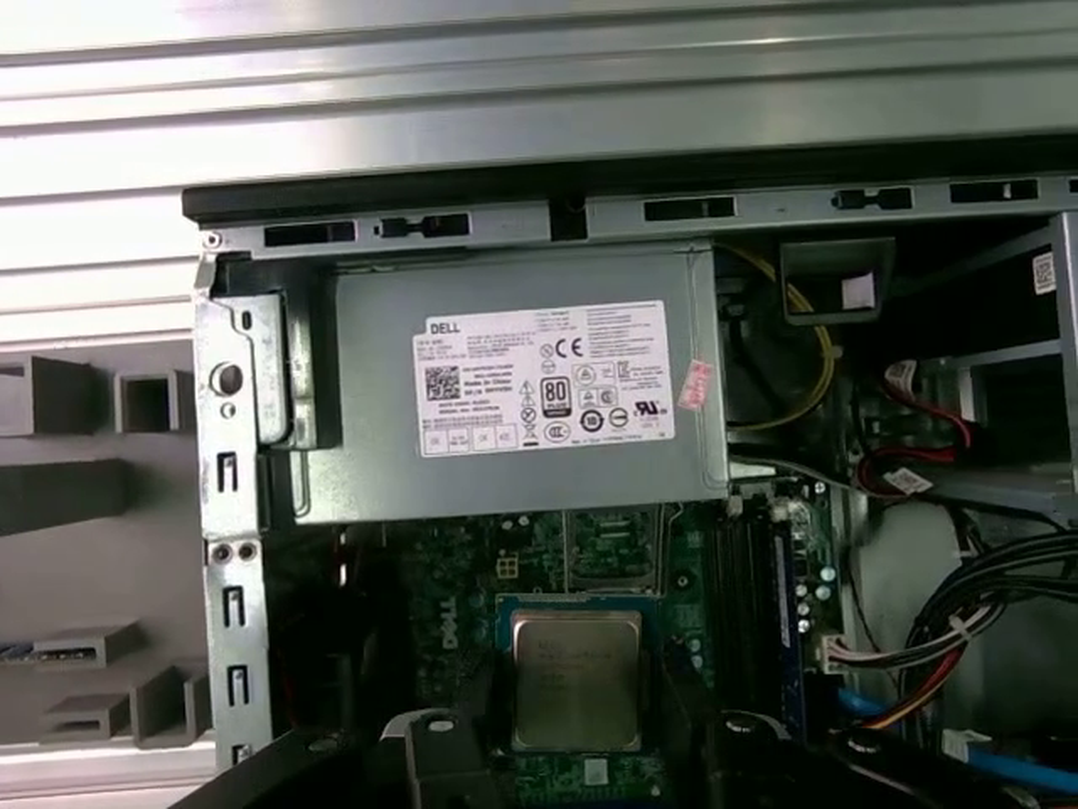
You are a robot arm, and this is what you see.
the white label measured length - 0.078 meters
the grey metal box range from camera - 0.203 meters
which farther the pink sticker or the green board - the green board
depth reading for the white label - 0.204 meters
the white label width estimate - 0.043 meters
